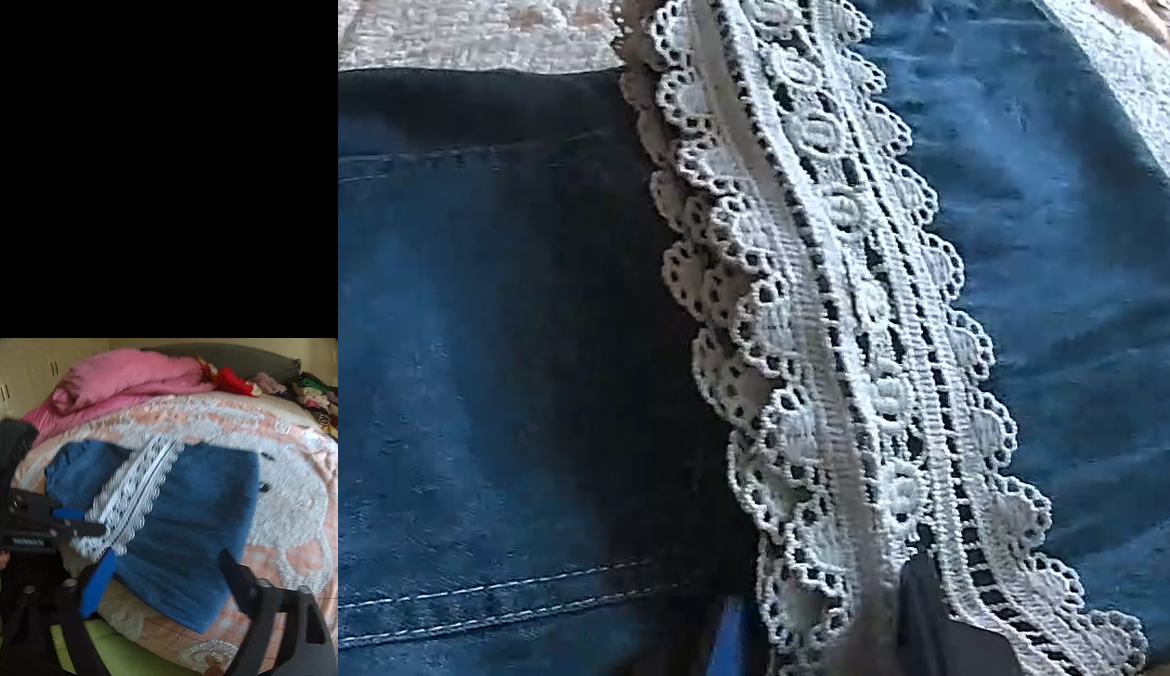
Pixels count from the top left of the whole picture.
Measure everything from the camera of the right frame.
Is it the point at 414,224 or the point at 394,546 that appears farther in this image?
the point at 414,224

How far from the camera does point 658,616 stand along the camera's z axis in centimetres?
10.4

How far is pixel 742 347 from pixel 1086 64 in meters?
0.194

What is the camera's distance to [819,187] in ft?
0.442

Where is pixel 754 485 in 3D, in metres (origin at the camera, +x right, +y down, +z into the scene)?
(0.000, 0.024, 0.108)

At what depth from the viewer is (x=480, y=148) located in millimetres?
138

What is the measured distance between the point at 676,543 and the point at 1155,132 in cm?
27.3

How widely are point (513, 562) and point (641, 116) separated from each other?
0.312 ft

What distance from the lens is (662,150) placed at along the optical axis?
13.4 cm

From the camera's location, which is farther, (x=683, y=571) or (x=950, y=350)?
(x=950, y=350)

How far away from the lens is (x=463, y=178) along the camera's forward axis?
0.443 feet

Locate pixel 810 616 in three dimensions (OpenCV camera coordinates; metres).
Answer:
(0.009, 0.045, 0.102)

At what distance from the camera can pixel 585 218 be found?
13.6cm

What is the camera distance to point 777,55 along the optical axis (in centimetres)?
14.7

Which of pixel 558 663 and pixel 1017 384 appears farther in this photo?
pixel 1017 384

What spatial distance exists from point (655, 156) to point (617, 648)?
95 mm

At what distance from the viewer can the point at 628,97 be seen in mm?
145
